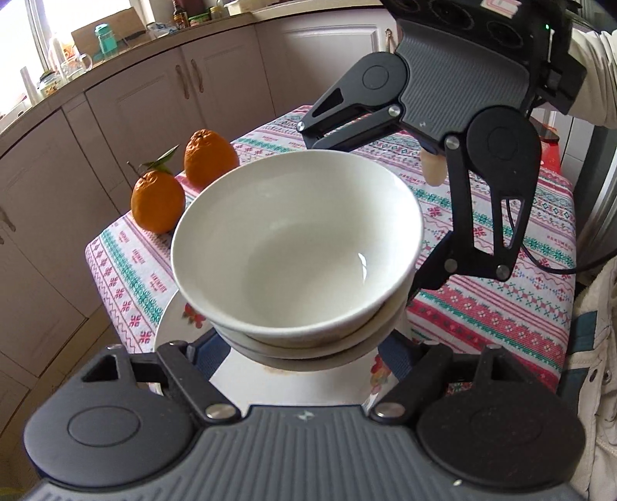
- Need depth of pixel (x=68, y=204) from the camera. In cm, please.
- 68.9 centimeters
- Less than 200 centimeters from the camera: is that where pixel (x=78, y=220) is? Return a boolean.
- true
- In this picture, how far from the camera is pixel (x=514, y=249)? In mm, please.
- 111 millimeters
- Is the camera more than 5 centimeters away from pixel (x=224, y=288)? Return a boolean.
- true
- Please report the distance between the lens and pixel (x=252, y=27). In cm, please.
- 92.0 centimeters
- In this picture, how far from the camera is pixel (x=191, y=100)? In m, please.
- 0.906 meters
